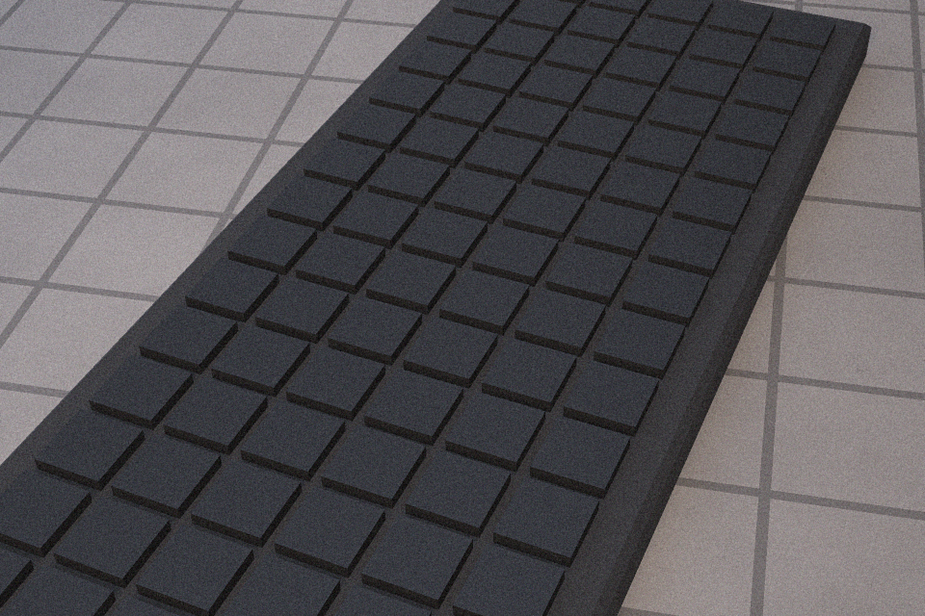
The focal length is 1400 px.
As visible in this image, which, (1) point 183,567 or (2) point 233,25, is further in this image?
(2) point 233,25

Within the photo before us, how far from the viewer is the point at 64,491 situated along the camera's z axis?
282mm

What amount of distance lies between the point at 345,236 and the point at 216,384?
0.061 meters

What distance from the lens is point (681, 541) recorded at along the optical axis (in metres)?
0.291

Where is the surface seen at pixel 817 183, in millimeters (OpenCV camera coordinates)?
(98, -34, 387)

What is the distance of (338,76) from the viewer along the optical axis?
0.436 m

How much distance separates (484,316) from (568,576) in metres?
0.075

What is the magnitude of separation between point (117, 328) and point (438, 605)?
128mm

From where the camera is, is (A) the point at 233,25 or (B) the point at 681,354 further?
(A) the point at 233,25

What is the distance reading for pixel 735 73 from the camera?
1.312ft

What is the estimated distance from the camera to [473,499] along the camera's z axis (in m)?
0.278

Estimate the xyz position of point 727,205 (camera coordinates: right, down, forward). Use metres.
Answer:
(0.067, -0.026, 0.351)

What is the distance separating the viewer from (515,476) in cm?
28.7

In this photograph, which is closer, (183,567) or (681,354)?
(183,567)

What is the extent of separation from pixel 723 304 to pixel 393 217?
0.085m

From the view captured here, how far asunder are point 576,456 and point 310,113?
175mm

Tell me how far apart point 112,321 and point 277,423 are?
0.074m

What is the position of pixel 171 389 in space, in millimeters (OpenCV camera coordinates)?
(-63, 18, 304)

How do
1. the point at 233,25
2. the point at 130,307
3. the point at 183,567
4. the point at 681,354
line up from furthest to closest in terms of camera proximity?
the point at 233,25, the point at 130,307, the point at 681,354, the point at 183,567

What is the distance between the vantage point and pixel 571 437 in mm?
291

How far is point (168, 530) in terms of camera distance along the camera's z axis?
0.277 meters

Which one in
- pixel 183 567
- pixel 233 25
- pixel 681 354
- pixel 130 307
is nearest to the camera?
pixel 183 567

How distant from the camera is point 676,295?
325 mm
